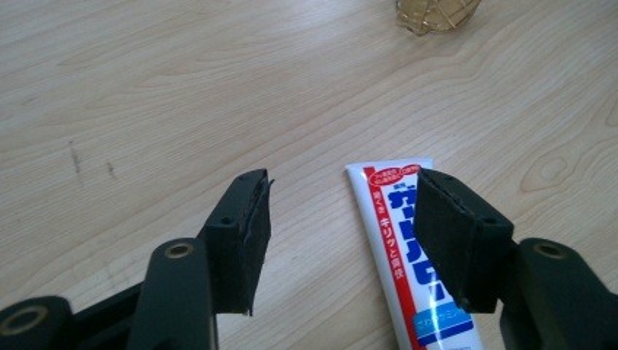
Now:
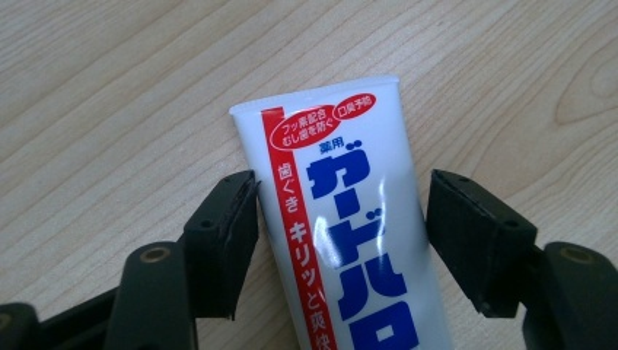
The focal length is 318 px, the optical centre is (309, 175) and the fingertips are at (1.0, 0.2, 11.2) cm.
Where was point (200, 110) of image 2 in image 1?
[325, 166]
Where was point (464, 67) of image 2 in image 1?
[467, 157]
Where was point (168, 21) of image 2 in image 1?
[312, 122]
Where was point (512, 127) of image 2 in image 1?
[496, 191]
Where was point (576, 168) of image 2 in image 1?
[536, 216]
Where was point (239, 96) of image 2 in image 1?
[348, 161]
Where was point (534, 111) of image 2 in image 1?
[508, 183]
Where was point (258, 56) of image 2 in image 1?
[357, 143]
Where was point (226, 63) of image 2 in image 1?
[341, 144]
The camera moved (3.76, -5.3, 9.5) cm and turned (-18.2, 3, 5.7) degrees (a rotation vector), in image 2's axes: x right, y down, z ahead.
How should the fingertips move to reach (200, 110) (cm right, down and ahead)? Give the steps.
In image 1: (325, 166)
Lens distortion: small
Corrected for the turn = (325, 166) rotated by (18.2, -3, -5.7) degrees = (302, 60)
Shift in x = 302 - 200 = 102 px
Pixels from centre = 302 - 309 = -7 px
Depth = (focal length * move right - pixels from centre * move ahead) / shift = (318 * 3.76 - (-7) * 9.5) / 102 = (1195.68 - (-66.5)) / 102 = 1262.18 / 102 = 12.4 cm
Right of the camera = (x - centre x) * depth / focal length = (200 - 309) * 12.4 / 318 = -4.3 cm
Down from the camera = (y - centre y) * depth / focal length = (110 - 175) * 12.4 / 318 = -2.5 cm
Offset = (right, down, depth) - fingertips = (-4.3, -2.5, 12.4) - (1.0, 0.2, 11.2) = (-5.3, -2.7, 1.2) cm
Between the fingers? no
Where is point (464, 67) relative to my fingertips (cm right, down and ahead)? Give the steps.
In image 1: (467, 157)
Lens distortion: small
Corrected for the turn = (467, 157) rotated by (18.2, -3, -5.7) degrees = (450, 36)
Shift in y = 36 - 67 = -31 px
Pixels from centre = 36 - 175 = -139 px
Depth = (focal length * move down - pixels from centre * move ahead) / shift = (318 * (-5.3) - (-139) * 9.5) / (-31) = (-1685.4 - (-1320.5)) / (-31) = -364.9 / (-31) = 11.8 cm
Right of the camera = (x - centre x) * depth / focal length = (464 - 309) * 11.8 / 318 = 5.8 cm
Down from the camera = (y - centre y) * depth / focal length = (67 - 175) * 11.8 / 318 = -4.0 cm
Offset = (right, down, depth) - fingertips = (5.8, -4.0, 11.8) - (1.0, 0.2, 11.2) = (4.8, -4.2, 0.6) cm
Between the fingers? no
